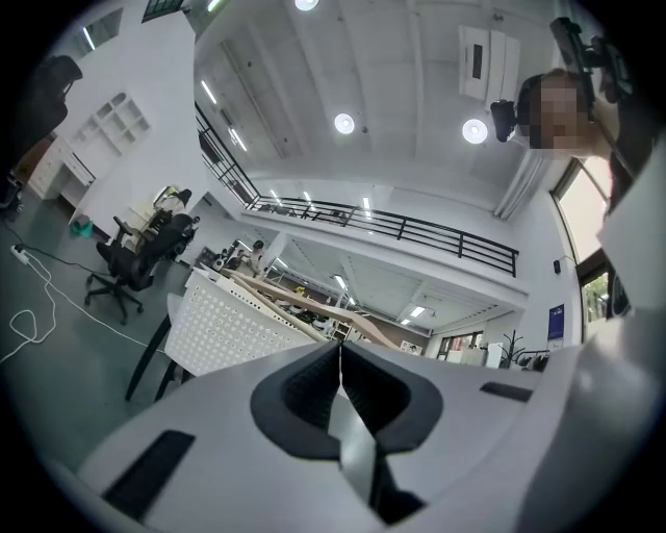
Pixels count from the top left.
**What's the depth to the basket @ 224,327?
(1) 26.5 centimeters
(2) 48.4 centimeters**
(1)

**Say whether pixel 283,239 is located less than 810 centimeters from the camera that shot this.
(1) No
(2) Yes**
(2)

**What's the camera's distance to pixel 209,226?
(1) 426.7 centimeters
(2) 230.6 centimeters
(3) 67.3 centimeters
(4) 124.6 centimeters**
(1)

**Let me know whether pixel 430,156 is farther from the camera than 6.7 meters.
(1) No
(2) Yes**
(1)

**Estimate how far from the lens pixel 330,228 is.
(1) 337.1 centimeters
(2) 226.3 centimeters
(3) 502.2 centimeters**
(1)

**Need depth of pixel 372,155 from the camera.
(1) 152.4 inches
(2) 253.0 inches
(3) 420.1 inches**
(1)

